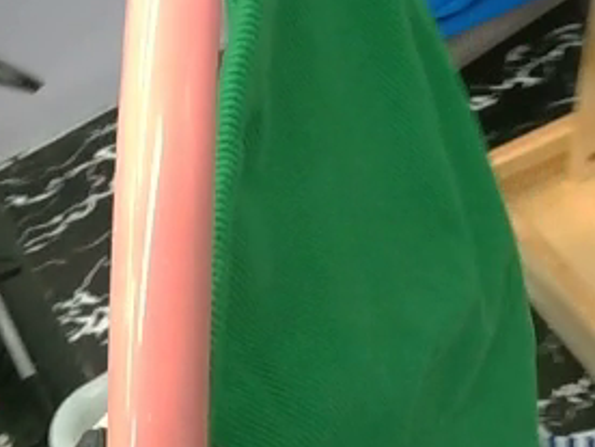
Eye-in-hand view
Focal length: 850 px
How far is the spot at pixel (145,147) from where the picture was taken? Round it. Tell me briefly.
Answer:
Estimated at 10 centimetres.
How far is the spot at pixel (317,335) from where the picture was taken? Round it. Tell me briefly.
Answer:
Estimated at 17 centimetres.
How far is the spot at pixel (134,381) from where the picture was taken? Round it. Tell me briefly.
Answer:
Estimated at 9 centimetres.
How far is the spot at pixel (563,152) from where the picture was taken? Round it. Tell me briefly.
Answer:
Estimated at 75 centimetres.
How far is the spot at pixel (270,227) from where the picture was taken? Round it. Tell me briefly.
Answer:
Estimated at 16 centimetres.
